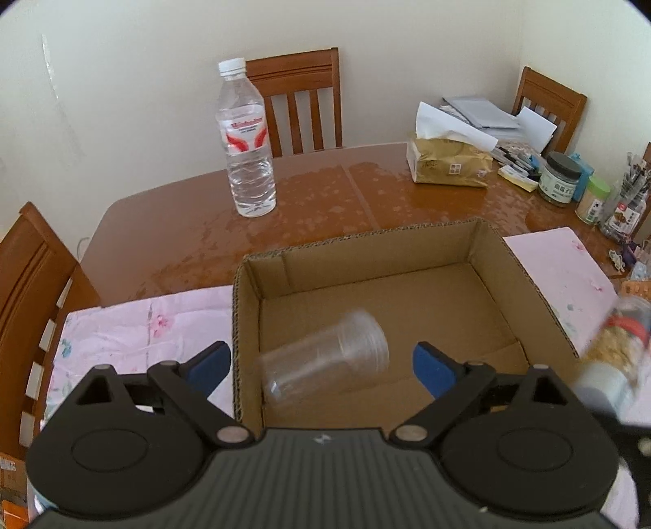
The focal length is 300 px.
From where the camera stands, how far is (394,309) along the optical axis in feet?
0.943

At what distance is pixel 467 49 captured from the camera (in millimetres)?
910

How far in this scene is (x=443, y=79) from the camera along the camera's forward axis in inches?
40.04

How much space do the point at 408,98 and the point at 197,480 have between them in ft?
4.388

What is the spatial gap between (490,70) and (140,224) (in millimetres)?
1464

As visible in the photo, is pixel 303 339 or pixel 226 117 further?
pixel 226 117

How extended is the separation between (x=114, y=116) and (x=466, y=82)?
57.72 inches

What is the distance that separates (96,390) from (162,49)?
3.801 ft

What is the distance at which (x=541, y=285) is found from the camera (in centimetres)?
30.0

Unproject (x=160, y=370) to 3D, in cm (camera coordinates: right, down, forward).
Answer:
(-5.2, 3.1, 8.5)

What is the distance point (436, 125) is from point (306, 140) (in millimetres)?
786

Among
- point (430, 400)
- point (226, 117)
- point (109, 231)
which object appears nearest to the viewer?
point (430, 400)

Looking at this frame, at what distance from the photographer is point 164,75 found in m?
0.807

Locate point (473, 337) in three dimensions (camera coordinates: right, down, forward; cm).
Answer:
(14.3, 6.0, 25.6)

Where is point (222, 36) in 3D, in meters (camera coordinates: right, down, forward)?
(-0.340, -0.814, 0.763)

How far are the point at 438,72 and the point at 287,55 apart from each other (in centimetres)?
63.0

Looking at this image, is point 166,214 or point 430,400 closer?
point 430,400

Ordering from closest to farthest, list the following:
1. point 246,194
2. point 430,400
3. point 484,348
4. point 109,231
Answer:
point 430,400, point 484,348, point 246,194, point 109,231

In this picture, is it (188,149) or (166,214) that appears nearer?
(166,214)

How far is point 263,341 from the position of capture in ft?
0.890

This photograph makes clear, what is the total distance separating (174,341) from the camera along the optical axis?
0.937 feet

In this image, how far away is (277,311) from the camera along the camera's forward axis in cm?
29.3

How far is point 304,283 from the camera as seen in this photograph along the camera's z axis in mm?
299
